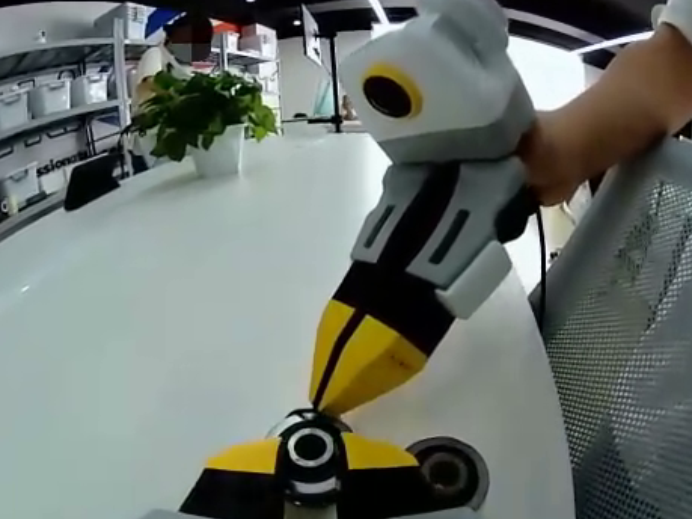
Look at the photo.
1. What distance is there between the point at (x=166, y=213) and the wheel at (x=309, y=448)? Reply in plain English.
About 0.506 m, straight-line.
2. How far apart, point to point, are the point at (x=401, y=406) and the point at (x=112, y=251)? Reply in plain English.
0.419 m
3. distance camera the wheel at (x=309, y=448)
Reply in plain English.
It's 0.114 m away.
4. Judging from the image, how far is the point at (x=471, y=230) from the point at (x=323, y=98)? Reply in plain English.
2.188 m
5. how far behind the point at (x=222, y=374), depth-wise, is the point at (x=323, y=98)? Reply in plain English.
The point at (x=323, y=98) is farther by 1.824 m.
